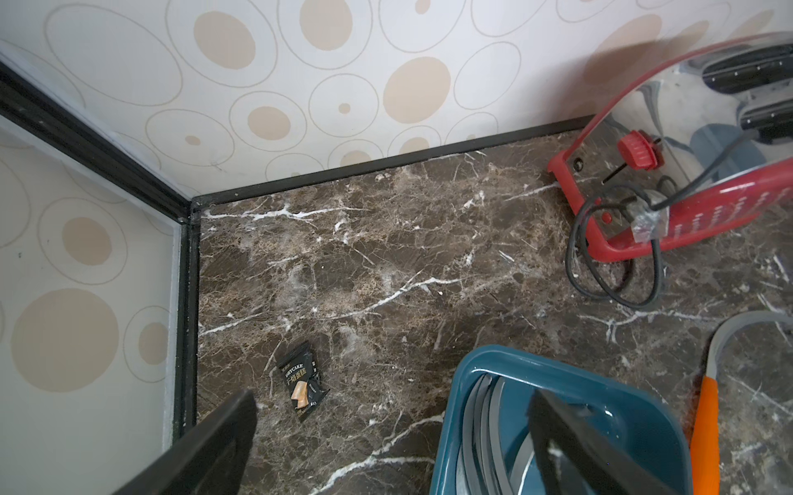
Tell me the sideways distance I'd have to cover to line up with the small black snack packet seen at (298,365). left: 4.9 in
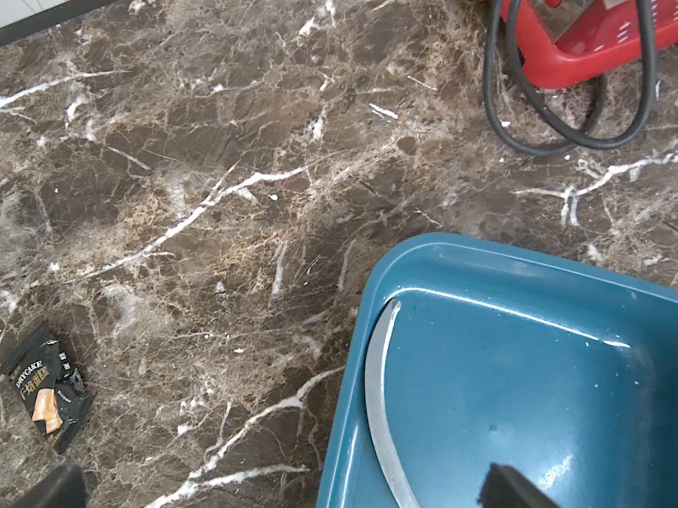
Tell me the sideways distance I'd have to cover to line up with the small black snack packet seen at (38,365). left: 7.1 in
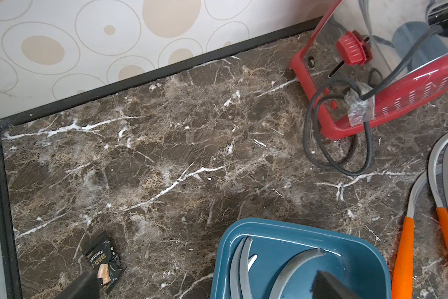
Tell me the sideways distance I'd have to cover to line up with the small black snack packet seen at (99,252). left: 6.9 in
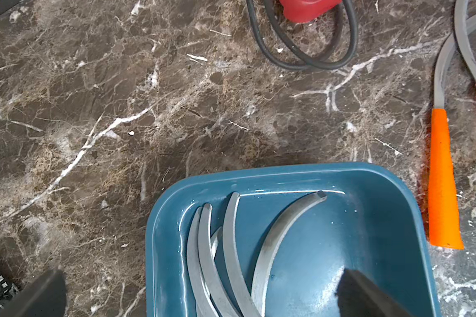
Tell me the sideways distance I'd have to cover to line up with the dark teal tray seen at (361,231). right: 6.9 in
